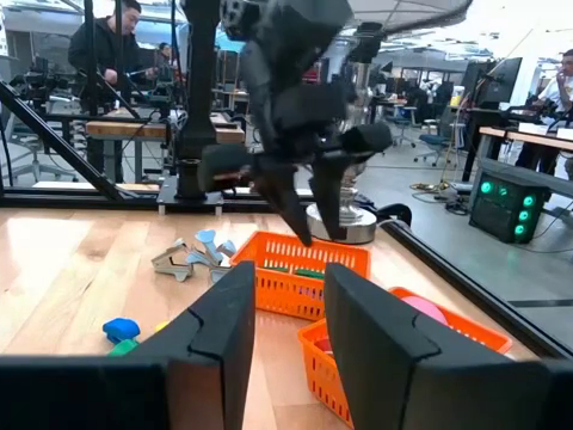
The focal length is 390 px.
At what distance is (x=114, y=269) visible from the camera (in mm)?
492

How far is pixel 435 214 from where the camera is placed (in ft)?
12.091

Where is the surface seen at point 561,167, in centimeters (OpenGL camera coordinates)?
(241.8, 41.6, -358.1)

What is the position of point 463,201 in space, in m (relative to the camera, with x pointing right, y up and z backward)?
(1.639, 0.128, -3.727)

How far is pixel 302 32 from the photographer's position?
33.0cm

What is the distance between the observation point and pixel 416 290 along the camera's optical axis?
0.523 metres

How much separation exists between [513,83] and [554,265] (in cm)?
187.5

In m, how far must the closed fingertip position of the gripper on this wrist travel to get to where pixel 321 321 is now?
0.226

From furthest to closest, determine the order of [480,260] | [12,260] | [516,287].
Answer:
[480,260] → [516,287] → [12,260]

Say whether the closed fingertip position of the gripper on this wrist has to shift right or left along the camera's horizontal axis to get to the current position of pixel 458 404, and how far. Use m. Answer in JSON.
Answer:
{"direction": "right", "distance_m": 0.019}

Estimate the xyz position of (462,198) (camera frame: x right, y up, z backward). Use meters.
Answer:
(1.635, 0.151, -3.743)

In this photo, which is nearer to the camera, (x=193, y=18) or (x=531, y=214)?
(x=193, y=18)

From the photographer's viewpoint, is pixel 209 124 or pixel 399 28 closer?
pixel 399 28

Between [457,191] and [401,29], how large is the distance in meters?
3.473

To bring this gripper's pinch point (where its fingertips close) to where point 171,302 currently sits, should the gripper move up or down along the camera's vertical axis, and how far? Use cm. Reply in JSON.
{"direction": "down", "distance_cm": 8.2}

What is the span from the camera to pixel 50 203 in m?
0.679

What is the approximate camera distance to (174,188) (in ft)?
2.535

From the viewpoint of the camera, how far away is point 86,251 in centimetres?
53.1

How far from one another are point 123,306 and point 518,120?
3.898 metres

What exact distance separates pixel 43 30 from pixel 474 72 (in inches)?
160.46

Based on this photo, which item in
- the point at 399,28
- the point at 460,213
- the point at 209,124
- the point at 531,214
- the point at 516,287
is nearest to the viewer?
the point at 399,28

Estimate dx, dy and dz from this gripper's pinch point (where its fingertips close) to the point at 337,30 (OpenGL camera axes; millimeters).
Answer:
(40, 173, -218)

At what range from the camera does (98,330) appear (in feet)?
1.224

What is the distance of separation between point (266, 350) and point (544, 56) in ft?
14.727

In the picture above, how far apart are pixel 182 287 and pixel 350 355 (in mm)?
412

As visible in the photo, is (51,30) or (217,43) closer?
(217,43)

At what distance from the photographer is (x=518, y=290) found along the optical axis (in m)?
2.387
